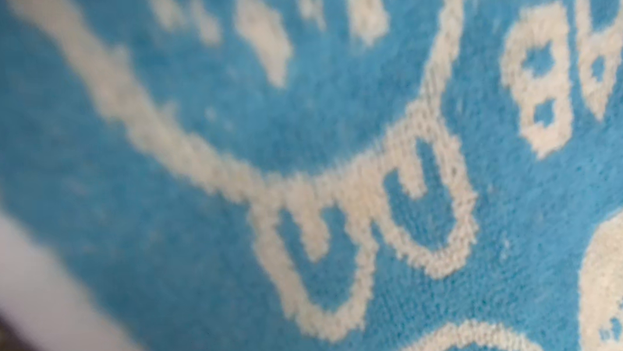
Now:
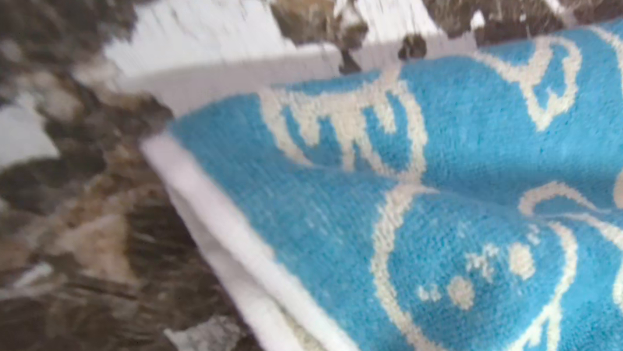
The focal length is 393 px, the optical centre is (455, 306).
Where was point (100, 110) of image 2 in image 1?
out of view
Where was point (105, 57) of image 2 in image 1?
out of view
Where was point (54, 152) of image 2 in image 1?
out of view
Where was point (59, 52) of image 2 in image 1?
out of view
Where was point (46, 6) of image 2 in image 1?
out of view
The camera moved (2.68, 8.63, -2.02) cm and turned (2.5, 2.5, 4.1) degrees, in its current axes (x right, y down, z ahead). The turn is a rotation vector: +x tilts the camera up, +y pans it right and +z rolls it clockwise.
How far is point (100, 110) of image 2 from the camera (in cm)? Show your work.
Same point in image 1: out of view, so can't triangulate
Depth by eye ≈ 8.4 cm
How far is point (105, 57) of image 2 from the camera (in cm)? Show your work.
Same point in image 1: out of view, so can't triangulate
Depth by eye ≈ 8.3 cm
